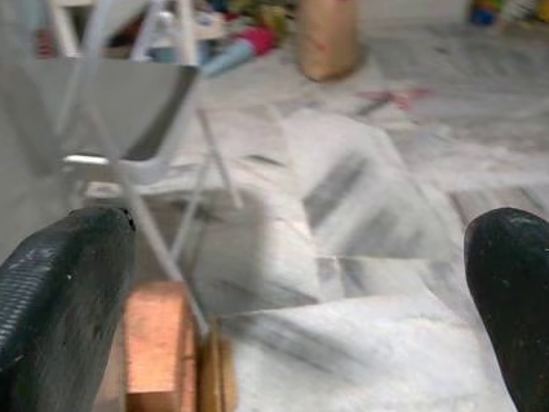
[request] From where this photo was taken, how far away is the spot at pixel (x=70, y=218)?
A) 20 millimetres
B) 42 millimetres
C) 86 millimetres
[reply] C) 86 millimetres
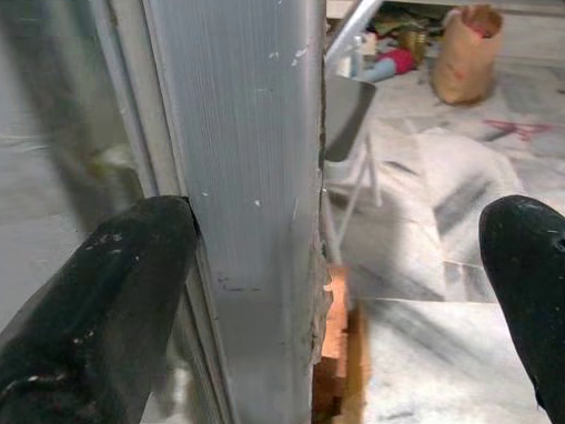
[request] From where this photo was taken, how far away is the spot at pixel (x=242, y=138)?
A) 196 millimetres
B) 91 millimetres
[reply] B) 91 millimetres
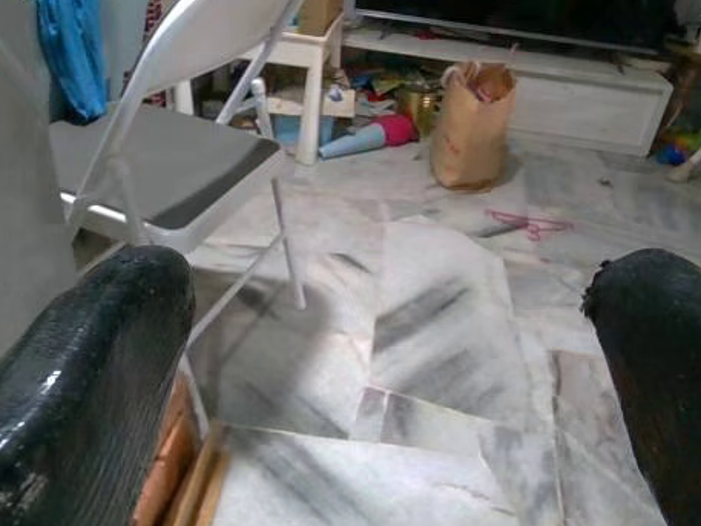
[request] From where this photo was taken, how far away is the spot at pixel (x=448, y=370)?
A) 761 millimetres
B) 1225 millimetres
[reply] B) 1225 millimetres
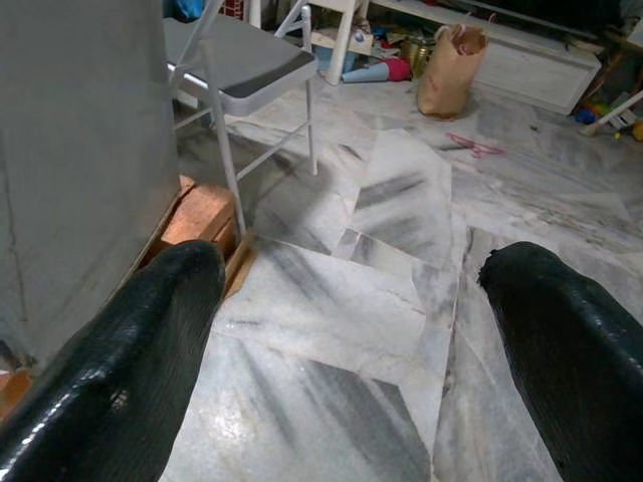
[request] From where this photo was taken, how far away is the spot at pixel (x=156, y=41)?
A) 634 millimetres
B) 422 millimetres
[reply] A) 634 millimetres
